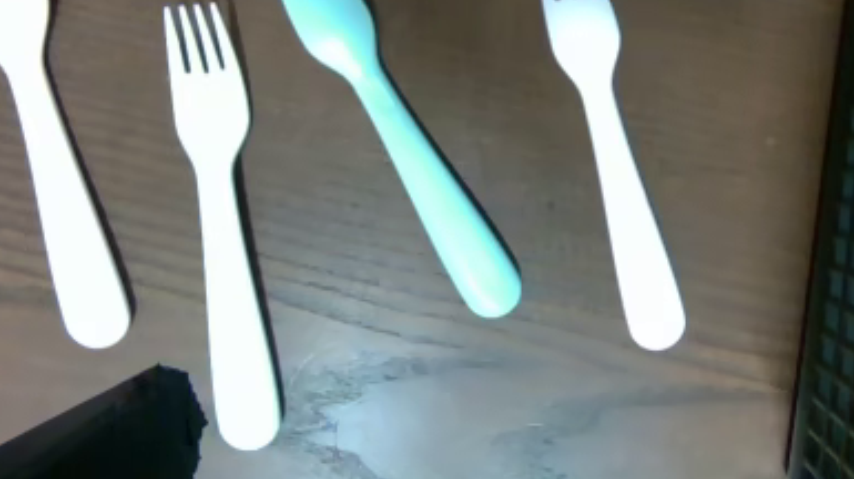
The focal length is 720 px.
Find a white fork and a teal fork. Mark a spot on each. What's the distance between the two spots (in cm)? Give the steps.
White fork: pixel (222, 222), depth: about 26.2 cm
Teal fork: pixel (393, 120), depth: about 26.7 cm
Offset in the image plane: about 7.2 cm
Depth offset = 26.7 - 26.2 = 0.5 cm
Distance = sqrt(offset in the image plane^2 + depth offset^2) = sqrt(7.2^2 + 0.5^2) = 7.2 cm
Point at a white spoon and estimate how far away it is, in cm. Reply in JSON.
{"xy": [29, 120], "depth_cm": 25.5}
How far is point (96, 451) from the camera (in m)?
0.076
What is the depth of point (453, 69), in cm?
27.0
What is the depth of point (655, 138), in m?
0.277
